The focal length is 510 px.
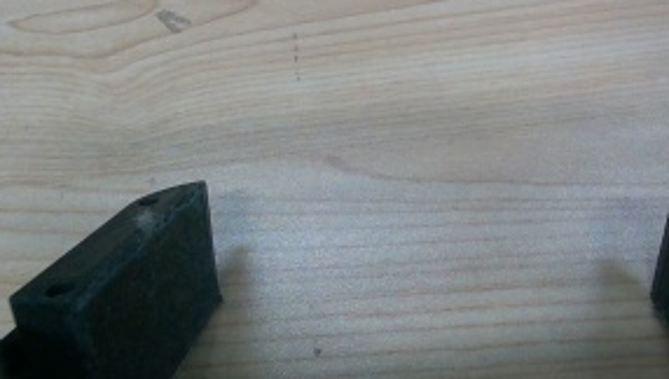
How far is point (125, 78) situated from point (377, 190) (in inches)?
2.67

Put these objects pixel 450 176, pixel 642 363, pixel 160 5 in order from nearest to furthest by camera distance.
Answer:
pixel 642 363 < pixel 450 176 < pixel 160 5

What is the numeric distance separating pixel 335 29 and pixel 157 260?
7.7 cm

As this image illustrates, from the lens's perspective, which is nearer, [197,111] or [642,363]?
[642,363]

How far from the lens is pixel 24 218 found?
11.3cm

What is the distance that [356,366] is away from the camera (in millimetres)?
93

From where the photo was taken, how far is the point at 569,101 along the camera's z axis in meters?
0.113

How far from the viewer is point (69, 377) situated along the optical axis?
0.065 meters

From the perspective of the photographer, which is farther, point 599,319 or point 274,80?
point 274,80

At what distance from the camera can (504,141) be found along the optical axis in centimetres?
11.0

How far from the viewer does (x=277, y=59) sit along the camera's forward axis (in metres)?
0.126

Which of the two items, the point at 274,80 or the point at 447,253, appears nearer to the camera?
the point at 447,253

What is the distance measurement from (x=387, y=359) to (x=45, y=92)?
0.101 metres

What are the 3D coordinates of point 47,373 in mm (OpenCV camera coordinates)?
(-35, 22, 66)

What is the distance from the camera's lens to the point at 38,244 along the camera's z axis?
0.110 metres

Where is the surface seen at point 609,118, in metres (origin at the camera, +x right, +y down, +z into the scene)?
(0.063, -0.016, 0.110)

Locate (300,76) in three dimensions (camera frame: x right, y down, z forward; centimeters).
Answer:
(-0.8, -2.7, 12.3)

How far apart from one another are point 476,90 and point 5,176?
107mm

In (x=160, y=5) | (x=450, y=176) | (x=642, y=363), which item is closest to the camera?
(x=642, y=363)

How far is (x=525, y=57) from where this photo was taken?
0.120 m

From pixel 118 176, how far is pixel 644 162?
0.115 meters

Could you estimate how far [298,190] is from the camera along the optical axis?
0.361 ft

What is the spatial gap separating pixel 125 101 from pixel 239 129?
29 mm
